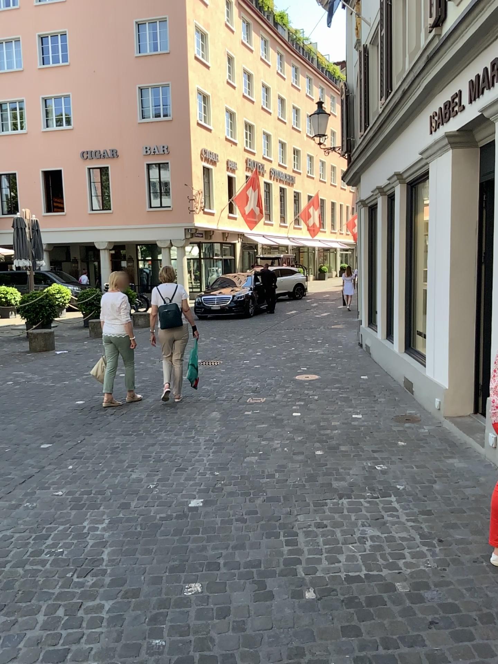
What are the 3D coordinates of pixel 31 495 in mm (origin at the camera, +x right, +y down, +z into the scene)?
(-1583, 1196, 4004)

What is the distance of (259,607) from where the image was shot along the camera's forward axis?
257cm

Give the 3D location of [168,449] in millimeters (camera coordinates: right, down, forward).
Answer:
(-719, 1048, 4891)

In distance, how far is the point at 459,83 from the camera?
15.6 ft

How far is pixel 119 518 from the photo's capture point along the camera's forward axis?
3564 mm

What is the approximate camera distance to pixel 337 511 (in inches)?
138

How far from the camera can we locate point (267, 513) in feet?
11.5

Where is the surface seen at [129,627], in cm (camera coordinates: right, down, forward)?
(-54, 133, 248)

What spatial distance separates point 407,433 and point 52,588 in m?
3.25

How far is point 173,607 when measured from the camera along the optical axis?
261 cm

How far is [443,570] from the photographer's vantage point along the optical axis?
9.12 feet

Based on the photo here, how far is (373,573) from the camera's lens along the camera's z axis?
2787 millimetres

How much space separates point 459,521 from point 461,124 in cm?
310

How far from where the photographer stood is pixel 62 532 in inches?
135
